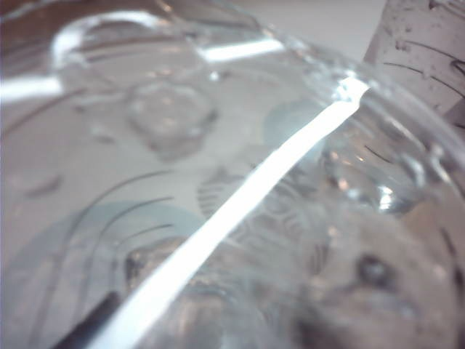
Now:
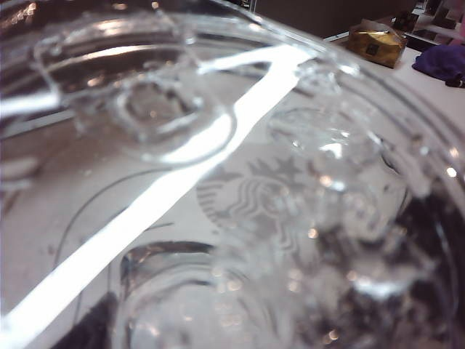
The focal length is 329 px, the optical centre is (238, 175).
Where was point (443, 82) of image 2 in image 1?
out of view
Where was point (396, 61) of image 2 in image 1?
out of view
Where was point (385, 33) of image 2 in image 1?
out of view
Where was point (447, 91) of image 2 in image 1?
out of view
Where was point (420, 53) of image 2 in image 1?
out of view
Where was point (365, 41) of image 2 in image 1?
out of view
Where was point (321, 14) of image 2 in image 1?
out of view
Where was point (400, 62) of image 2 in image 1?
out of view
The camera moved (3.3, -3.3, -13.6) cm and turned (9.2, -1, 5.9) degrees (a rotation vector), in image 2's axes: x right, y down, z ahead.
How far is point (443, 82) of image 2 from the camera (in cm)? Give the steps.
Same point in image 1: out of view, so can't triangulate
Estimated depth ~ 82.8 cm
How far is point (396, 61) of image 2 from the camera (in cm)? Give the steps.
Same point in image 1: out of view, so can't triangulate
Estimated depth ~ 84.9 cm
